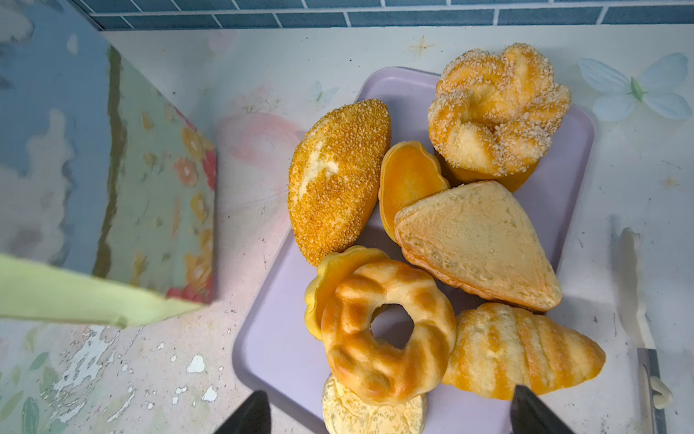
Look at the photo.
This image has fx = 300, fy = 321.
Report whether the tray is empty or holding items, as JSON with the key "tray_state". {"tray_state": "holding items"}
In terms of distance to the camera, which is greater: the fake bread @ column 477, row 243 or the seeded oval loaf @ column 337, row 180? The seeded oval loaf.
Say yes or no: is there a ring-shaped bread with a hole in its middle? Yes, there is.
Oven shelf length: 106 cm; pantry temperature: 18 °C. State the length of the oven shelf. 106 cm
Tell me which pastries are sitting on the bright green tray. The tray holding the pastries is lavender, not bright green.
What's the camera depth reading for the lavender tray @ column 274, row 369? 31.1 centimeters.
